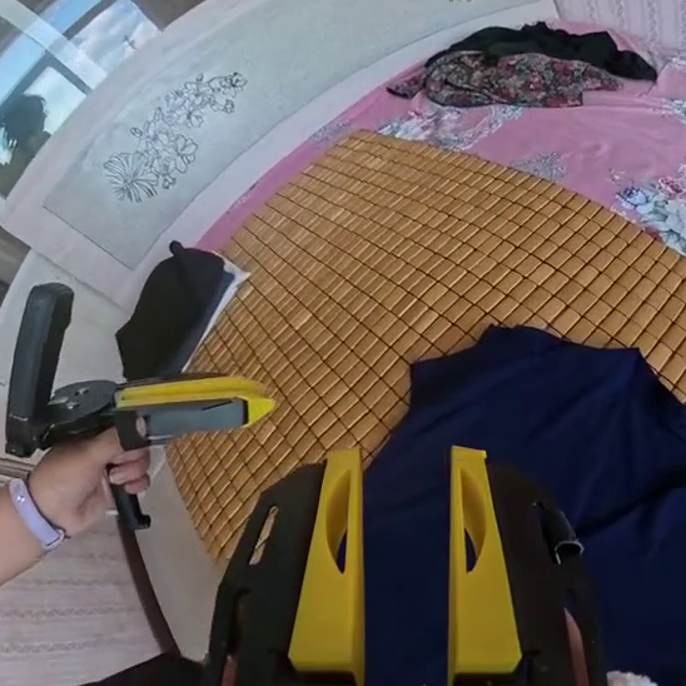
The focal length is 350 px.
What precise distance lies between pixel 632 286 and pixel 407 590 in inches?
19.53

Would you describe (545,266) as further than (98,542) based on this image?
No

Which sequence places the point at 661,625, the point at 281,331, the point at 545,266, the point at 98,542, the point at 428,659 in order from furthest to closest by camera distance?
the point at 98,542, the point at 281,331, the point at 545,266, the point at 428,659, the point at 661,625

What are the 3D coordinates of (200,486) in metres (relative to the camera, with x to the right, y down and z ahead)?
(-0.261, 0.235, 0.569)

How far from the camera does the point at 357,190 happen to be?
2.474 ft

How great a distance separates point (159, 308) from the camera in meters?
0.742

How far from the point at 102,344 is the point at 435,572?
4.219 feet

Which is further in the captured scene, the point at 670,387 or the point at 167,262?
the point at 167,262

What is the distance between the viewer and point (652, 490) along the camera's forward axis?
0.815ft

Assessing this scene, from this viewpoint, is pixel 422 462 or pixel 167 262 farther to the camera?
pixel 167 262

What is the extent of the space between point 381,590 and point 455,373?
28.0cm

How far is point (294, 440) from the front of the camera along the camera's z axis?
0.506 meters

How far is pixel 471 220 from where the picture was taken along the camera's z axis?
560 millimetres

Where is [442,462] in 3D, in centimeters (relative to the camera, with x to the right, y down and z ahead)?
(11.4, 13.4, 37.6)

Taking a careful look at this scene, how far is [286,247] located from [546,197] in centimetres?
51.2

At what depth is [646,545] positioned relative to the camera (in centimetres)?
22.3

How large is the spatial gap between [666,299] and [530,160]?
0.374m

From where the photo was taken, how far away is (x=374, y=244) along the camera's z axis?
2.077ft

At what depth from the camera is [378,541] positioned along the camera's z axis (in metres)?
0.367

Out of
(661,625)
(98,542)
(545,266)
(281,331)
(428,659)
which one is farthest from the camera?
(98,542)

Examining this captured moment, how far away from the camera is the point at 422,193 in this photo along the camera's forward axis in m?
0.653

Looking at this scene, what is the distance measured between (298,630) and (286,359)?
549mm

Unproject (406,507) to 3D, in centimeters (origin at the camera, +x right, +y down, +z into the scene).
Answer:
(7.1, 18.8, 37.1)
